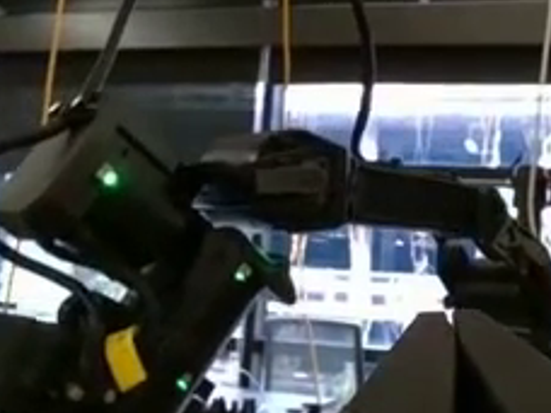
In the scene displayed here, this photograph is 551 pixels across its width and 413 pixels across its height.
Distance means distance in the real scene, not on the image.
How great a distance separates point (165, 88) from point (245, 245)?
3.426 metres

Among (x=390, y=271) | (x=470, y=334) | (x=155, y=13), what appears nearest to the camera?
(x=470, y=334)

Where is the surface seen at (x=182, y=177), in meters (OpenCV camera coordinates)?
(-0.045, -0.014, 0.397)

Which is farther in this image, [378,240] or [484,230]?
[378,240]

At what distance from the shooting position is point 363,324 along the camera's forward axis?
338.5 cm

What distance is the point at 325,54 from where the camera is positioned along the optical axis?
3.529m

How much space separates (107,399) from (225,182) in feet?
0.401

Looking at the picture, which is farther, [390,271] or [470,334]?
[390,271]

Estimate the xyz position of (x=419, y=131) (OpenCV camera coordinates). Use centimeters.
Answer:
(64.3, -33.1, 342.5)

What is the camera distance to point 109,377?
36.8cm

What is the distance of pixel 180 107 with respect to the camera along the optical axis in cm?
371.8

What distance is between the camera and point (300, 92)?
11.642 ft

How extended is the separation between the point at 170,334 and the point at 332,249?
3.106 meters

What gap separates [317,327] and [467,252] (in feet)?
9.567

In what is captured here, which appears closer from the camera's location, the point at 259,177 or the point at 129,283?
the point at 129,283

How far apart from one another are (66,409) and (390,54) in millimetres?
3251

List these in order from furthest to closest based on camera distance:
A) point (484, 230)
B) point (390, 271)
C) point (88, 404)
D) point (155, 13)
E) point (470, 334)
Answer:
point (155, 13), point (390, 271), point (484, 230), point (88, 404), point (470, 334)

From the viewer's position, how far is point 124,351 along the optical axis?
0.369 meters

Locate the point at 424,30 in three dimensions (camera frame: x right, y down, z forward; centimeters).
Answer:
(66.0, -77.7, 339.9)

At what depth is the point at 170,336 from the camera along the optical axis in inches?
14.89

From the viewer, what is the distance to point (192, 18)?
372.9 cm

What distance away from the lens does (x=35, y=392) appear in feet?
1.228

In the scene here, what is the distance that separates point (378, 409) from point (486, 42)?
3444 millimetres
